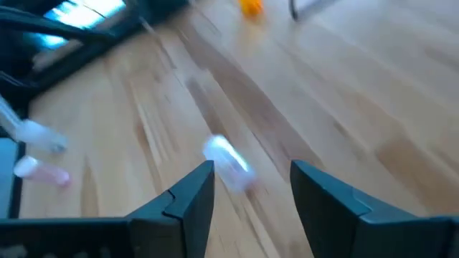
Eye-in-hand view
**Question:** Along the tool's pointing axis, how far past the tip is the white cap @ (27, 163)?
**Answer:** 17.1 centimetres.

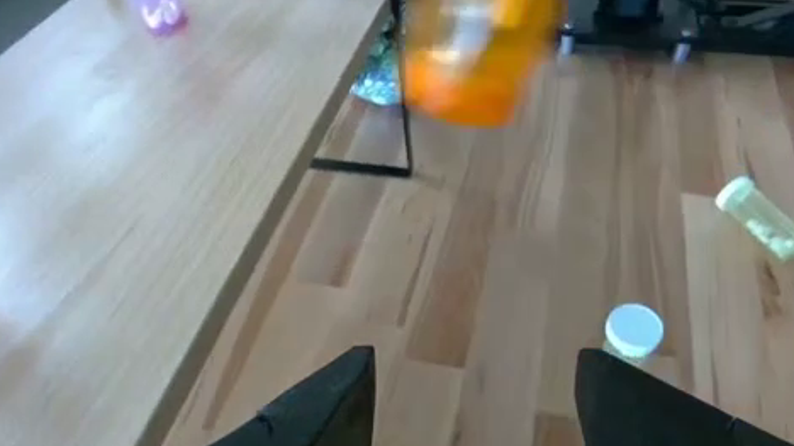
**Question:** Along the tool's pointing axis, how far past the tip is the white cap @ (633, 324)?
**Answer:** 15.2 centimetres.

